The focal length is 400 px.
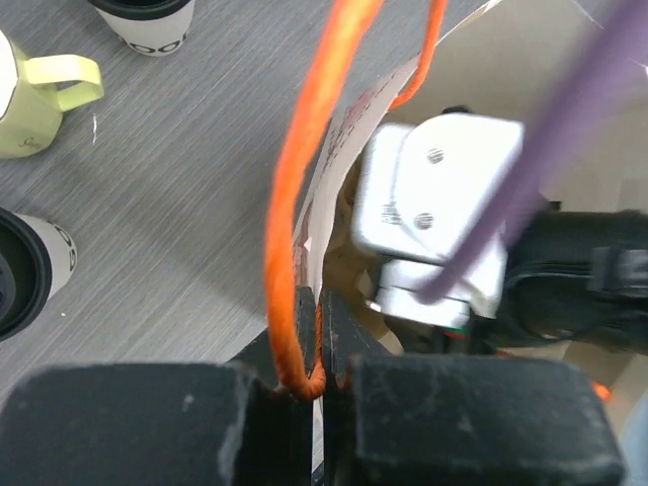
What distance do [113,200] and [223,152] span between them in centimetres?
10.3

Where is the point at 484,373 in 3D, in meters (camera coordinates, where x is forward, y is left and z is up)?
(0.034, -0.014, -0.011)

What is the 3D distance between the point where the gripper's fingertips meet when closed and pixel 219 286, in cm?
24.2

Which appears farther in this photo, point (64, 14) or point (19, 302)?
point (64, 14)

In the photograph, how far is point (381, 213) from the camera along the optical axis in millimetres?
118

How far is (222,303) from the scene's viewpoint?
0.37 meters

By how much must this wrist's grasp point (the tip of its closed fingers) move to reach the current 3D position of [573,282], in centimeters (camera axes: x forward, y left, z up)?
(0.1, -9.8, 0.4)

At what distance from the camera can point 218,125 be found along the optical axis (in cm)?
35.9

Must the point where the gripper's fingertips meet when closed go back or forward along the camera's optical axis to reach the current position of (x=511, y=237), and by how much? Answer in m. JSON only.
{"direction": "forward", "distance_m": 0.018}

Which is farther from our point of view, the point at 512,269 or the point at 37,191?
the point at 37,191

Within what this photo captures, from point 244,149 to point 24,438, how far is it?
1.170 ft

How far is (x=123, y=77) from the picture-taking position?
0.34m

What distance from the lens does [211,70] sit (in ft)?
1.16

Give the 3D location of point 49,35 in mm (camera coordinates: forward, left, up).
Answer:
(318, 223, 169)

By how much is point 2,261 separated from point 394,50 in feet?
1.22

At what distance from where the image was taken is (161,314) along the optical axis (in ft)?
1.18

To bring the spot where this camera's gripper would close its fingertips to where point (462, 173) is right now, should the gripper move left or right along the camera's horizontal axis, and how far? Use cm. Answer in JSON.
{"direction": "right", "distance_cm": 4.4}

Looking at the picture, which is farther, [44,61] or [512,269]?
[44,61]

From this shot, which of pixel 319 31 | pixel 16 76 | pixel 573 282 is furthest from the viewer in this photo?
pixel 319 31

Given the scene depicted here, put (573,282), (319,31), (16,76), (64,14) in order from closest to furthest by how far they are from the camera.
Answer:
(573,282), (16,76), (64,14), (319,31)

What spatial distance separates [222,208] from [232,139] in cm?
6.4

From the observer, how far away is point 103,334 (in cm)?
34.6

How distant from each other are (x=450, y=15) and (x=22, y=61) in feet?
1.26

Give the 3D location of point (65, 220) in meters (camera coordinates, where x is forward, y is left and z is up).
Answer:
(0.331, 0.218, 0.021)

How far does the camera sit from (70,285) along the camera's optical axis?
0.34 metres

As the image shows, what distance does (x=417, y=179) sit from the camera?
0.383 feet

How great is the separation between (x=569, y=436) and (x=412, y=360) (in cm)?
1.3
